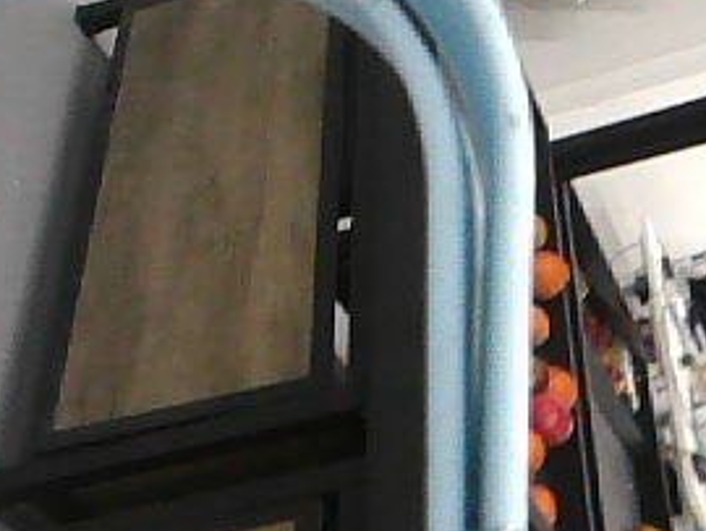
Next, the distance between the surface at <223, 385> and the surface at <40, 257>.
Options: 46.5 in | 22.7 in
22.7 in
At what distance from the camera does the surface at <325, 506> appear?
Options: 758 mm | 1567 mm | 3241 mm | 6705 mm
1567 mm
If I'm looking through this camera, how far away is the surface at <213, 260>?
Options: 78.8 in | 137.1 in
78.8 in
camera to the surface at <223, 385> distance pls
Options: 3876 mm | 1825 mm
1825 mm
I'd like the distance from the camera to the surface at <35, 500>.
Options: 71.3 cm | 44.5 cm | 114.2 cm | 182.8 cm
182.8 cm
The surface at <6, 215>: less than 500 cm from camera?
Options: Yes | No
Yes
